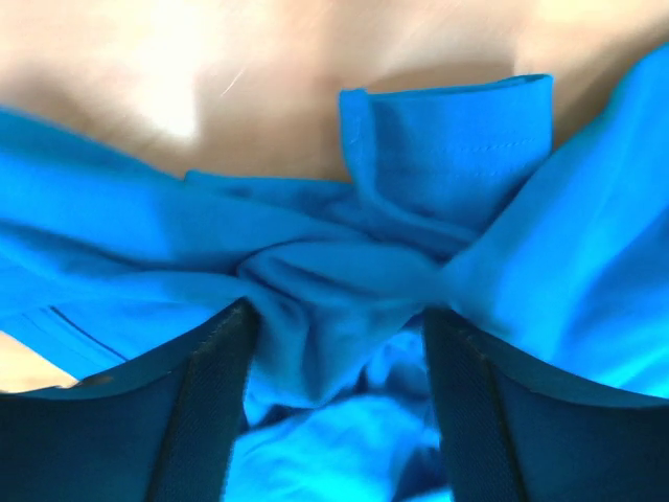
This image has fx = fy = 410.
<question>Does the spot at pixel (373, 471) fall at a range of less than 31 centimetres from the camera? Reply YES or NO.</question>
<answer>YES</answer>
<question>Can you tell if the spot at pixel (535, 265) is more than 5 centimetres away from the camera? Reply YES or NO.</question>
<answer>YES</answer>
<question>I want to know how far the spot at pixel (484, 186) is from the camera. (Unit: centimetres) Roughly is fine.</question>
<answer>approx. 12 centimetres</answer>
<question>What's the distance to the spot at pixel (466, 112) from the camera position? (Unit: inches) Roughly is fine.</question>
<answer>approx. 4 inches</answer>
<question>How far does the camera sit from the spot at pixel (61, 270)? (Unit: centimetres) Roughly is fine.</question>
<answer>approx. 12 centimetres</answer>
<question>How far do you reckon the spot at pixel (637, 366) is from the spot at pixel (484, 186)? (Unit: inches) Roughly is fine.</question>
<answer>approx. 4 inches</answer>
